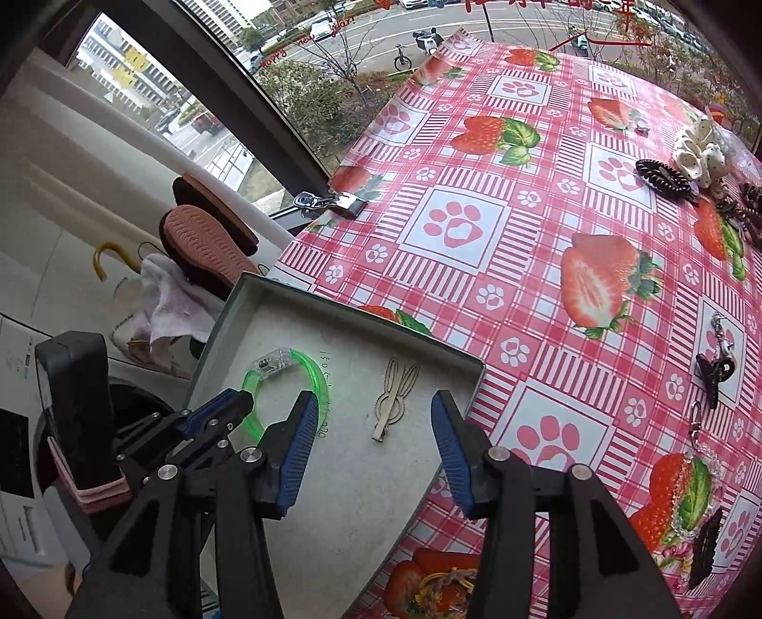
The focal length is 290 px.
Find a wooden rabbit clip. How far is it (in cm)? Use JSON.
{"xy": [390, 404], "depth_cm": 18.4}
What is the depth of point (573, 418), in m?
0.143
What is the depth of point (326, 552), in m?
0.167
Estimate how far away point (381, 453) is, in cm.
17.9
